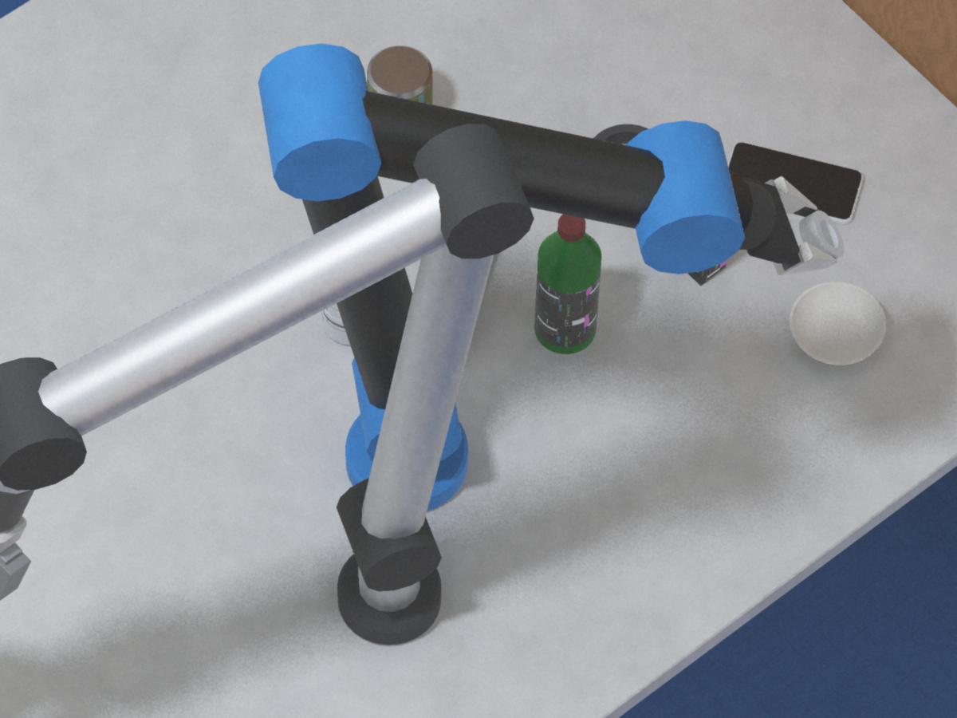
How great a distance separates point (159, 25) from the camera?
4.54 metres

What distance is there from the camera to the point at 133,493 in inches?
165.63

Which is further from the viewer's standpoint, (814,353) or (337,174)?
(814,353)

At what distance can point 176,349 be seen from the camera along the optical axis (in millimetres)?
3526

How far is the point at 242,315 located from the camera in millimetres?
3520

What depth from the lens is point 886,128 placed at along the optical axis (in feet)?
14.68

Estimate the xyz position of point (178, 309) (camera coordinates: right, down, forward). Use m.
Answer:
(-0.273, -0.045, 3.542)

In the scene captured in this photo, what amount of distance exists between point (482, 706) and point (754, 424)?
0.46 meters

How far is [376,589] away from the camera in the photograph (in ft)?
13.16

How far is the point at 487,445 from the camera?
4.25 m

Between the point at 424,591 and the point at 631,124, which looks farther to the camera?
the point at 631,124

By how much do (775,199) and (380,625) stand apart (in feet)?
2.06

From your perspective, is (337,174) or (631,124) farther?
(631,124)

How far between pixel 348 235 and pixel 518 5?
1100 mm

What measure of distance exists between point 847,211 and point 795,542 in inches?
16.90

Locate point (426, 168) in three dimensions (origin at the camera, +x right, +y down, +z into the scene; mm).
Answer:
(-47, -172, 3519)

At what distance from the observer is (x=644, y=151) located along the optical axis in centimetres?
372.0

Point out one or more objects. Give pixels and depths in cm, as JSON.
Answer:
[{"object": "bottle", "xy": [567, 288], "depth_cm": 419.3}, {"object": "bowl", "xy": [837, 323], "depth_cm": 432.9}]
